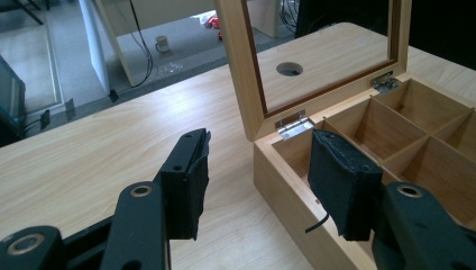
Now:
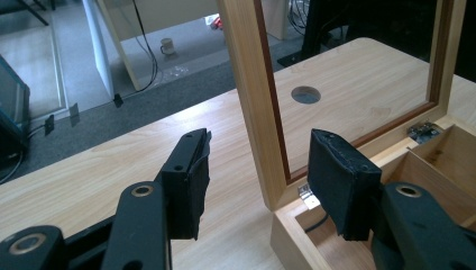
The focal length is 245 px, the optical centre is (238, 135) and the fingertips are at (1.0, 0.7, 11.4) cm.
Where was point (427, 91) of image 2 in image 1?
[387, 52]
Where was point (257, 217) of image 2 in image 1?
[243, 163]
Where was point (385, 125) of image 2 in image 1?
[351, 76]
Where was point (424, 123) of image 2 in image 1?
[387, 78]
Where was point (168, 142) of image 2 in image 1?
[163, 108]
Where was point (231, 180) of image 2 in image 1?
[221, 136]
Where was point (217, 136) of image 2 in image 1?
[208, 103]
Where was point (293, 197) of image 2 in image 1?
[271, 130]
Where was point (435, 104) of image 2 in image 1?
[394, 60]
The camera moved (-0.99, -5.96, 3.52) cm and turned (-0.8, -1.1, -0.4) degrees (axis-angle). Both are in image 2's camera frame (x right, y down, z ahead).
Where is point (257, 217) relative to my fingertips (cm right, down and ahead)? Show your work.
Match in image 1: (243, 163)
Lens distortion: small
With the camera's turn undone = (243, 163) rotated by (0.8, 1.1, 0.4) degrees = (248, 160)
Disparity in y = 160 - 217 = -57 px
Pixels from centre = 160 - 135 = 25 px
Depth = (focal length · move down - pixels from centre · move ahead) / disparity = (245 · (-5.96) - 25 · 3.52) / (-57) = (-1460.2 - 88) / (-57) = -1548.2 / (-57) = 27.2 cm
Right of the camera = (x - centre x) · depth / focal length = (257 - 238) · 27.2 / 245 = 2.1 cm
Down from the camera = (y - centre y) · depth / focal length = (217 - 135) · 27.2 / 245 = 9.1 cm
Offset = (right, down, depth) - fingertips = (2.1, 9.1, 27.2) - (1.0, 0.7, 11.4) = (1.1, 8.4, 15.8) cm
Would closing now pinch that exact spot? no
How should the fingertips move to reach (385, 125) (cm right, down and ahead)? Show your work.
Match in image 1: (351, 76)
Lens distortion: small
With the camera's turn undone = (351, 76) rotated by (0.8, 1.1, 0.4) degrees = (358, 73)
Disparity in y = 73 - 125 = -52 px
Pixels from centre = 73 - 135 = -62 px
Depth = (focal length · move down - pixels from centre · move ahead) / disparity = (245 · (-5.96) - (-62) · 3.52) / (-52) = (-1460.2 - (-218.24)) / (-52) = -1241.96 / (-52) = 23.9 cm
Right of the camera ≈ 14.6 cm
Down from the camera ≈ -1.0 cm
Offset = (right, down, depth) - fingertips = (14.6, -1.0, 23.9) - (1.0, 0.7, 11.4) = (13.6, -1.7, 12.5) cm
Would closing now pinch that exact spot? no
